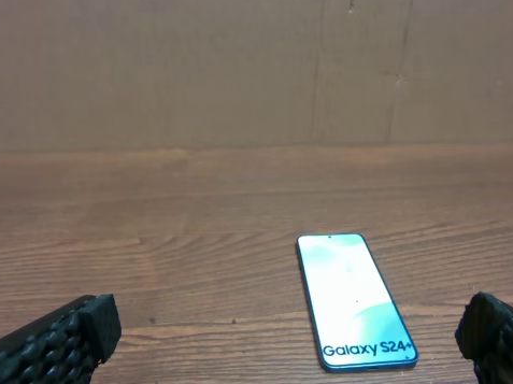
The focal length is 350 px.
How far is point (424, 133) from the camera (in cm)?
65.5
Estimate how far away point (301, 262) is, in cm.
35.3
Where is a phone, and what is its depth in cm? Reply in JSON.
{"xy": [365, 341], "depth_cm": 27.4}
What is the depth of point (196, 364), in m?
0.261
